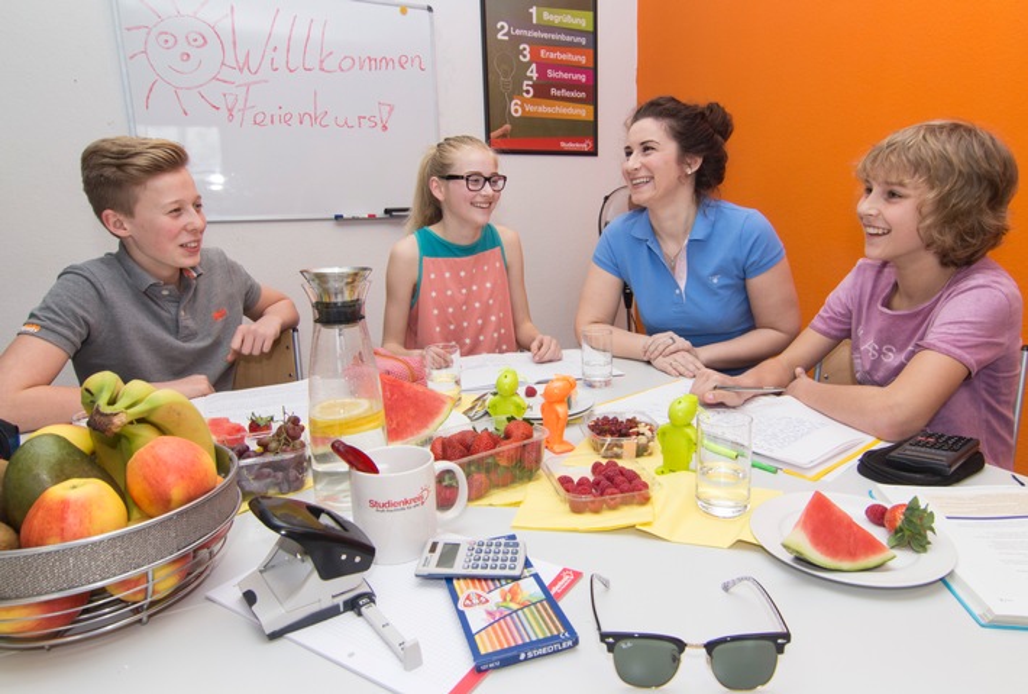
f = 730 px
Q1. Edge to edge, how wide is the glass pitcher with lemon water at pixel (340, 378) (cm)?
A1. Approximately 8.2cm.

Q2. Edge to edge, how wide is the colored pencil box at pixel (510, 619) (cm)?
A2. Approximately 9.9cm.

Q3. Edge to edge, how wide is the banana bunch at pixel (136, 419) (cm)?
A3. Approximately 12.6cm.

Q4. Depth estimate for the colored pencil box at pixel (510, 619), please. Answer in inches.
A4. Approximately 25.1in.

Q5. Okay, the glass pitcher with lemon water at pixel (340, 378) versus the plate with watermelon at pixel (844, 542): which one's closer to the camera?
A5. The plate with watermelon.

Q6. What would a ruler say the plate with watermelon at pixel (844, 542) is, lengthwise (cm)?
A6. Approximately 20.3cm.

